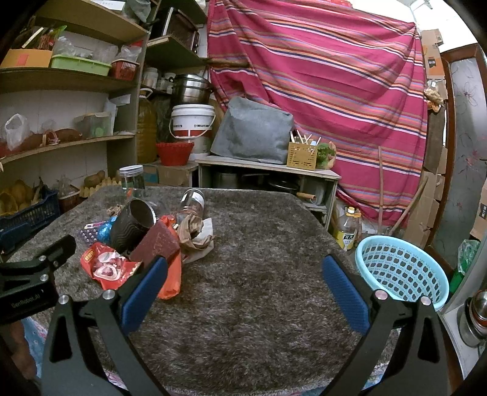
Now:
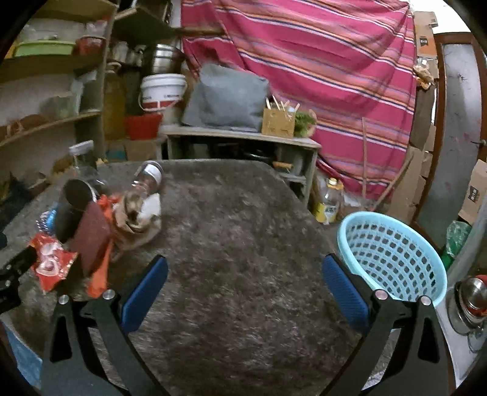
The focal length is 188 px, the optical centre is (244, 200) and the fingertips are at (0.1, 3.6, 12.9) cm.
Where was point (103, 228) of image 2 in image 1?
[172, 243]
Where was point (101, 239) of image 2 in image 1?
[170, 252]
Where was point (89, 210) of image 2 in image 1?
[155, 227]
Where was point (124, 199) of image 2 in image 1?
[187, 221]
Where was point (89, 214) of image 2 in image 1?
[156, 231]
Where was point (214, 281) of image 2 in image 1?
[262, 286]
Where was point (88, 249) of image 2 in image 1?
[153, 260]
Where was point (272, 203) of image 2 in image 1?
[301, 229]
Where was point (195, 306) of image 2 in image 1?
[250, 304]
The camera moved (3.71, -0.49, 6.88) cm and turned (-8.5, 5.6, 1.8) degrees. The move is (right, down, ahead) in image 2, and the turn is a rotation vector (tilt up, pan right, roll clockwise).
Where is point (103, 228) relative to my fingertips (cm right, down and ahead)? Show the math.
In image 1: (172, 243)
Lens distortion: too large to triangulate
Depth by eye: about 16.0 cm
Right of the camera: about -15.2 cm
Down from the camera: about 3.1 cm
From the fingertips = (right, down, depth) - fingertips = (-15.2, 3.1, 16.0) - (0.1, 3.6, 12.9) = (-15.3, -0.5, 3.1) cm
Would the fingertips close on that exact spot? no
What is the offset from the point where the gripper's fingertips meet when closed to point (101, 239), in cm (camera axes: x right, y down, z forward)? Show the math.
In image 1: (170, 252)
Lens distortion: too large to triangulate
Depth by eye: about 15.6 cm
Right of the camera: about -15.4 cm
Down from the camera: about 4.3 cm
From the fingertips = (right, down, depth) - fingertips = (-15.4, 4.3, 15.6) - (0.1, 3.6, 12.9) = (-15.5, 0.7, 2.7) cm
Would the fingertips close on that exact spot? no
